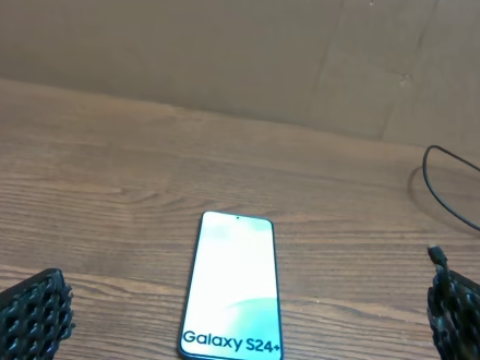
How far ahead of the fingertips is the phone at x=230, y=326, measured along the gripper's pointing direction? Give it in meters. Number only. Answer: 0.111
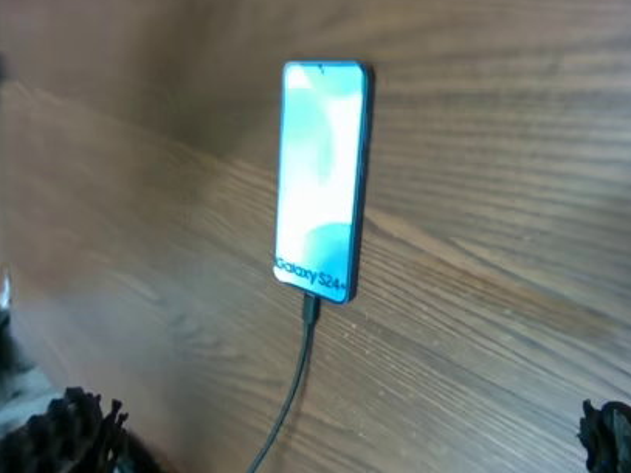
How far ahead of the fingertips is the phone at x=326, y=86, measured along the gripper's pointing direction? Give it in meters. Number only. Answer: 0.268
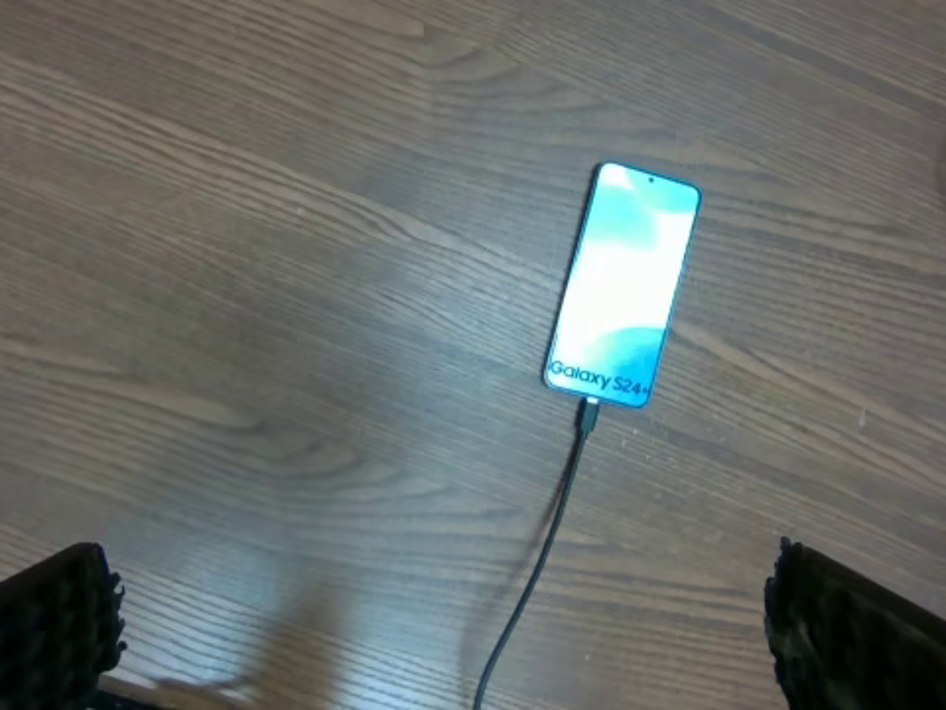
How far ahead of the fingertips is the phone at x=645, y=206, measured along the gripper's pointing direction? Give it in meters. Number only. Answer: 0.361
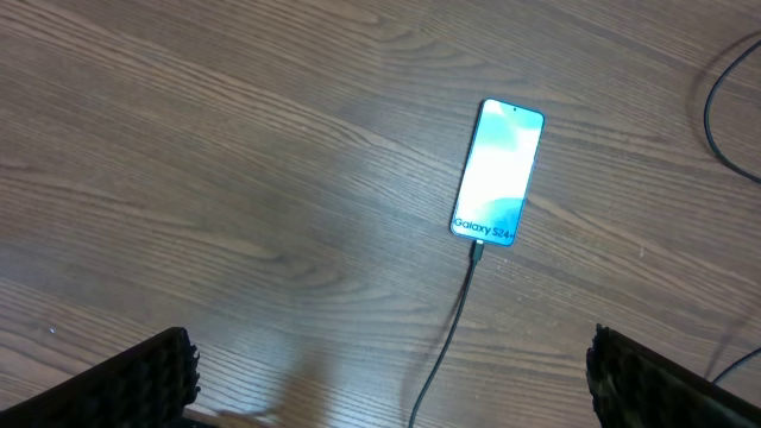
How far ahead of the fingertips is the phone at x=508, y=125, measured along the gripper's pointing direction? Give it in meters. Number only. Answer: 0.362
